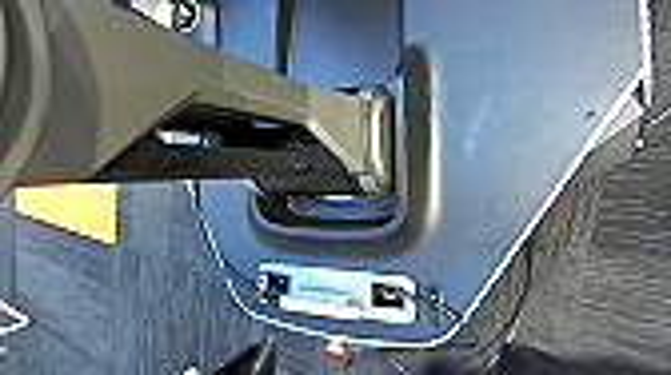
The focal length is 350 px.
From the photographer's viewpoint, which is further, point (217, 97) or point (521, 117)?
point (521, 117)

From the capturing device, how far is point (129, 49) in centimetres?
14.8

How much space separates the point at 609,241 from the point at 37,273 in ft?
6.346

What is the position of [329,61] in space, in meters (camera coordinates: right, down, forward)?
(0.005, -0.186, 0.502)

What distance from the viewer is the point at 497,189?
372mm

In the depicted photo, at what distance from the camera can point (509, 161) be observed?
368 millimetres

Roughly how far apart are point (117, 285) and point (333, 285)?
1.086m

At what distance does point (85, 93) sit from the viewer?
0.130 meters

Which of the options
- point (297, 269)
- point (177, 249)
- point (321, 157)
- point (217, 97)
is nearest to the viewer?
point (217, 97)

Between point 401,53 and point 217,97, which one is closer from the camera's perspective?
point 217,97

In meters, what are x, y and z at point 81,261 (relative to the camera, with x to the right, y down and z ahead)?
(-0.917, 0.266, 1.302)

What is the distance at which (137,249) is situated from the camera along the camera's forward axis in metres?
1.142

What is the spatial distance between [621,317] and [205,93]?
0.737m

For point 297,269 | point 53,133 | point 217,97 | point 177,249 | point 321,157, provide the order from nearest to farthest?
point 53,133 < point 217,97 < point 321,157 < point 297,269 < point 177,249

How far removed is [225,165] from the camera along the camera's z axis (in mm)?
219

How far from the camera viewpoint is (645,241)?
547 millimetres

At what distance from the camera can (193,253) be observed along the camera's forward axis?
1.027 meters

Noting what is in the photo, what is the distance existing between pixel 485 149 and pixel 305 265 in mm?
263

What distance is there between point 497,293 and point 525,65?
470mm

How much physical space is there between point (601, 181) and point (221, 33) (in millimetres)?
660

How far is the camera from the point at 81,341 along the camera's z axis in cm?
137.0

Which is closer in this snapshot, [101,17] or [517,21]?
[101,17]

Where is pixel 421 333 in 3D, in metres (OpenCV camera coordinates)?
(0.111, 0.166, 0.405)
